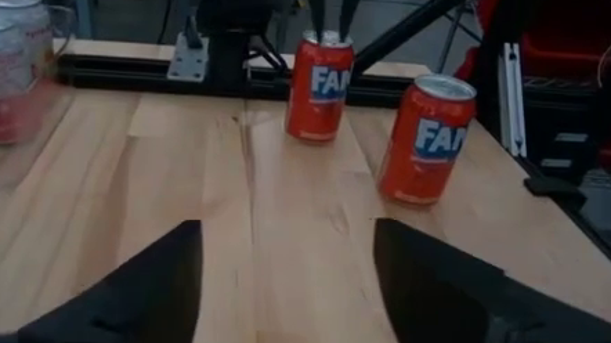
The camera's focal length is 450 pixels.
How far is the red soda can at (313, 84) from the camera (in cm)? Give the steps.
Real size ~ 6.0 cm
Opposite edges: (292, 81), (346, 89)
Apparent size = sqrt((346 - 292)**2 + (89 - 81)**2) = 55 px
Depth = focal length * real size / apparent size = 450 * 6.0 / 55 = 49.1 cm
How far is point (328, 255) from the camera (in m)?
0.39
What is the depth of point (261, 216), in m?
0.43
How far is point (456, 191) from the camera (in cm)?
48.8
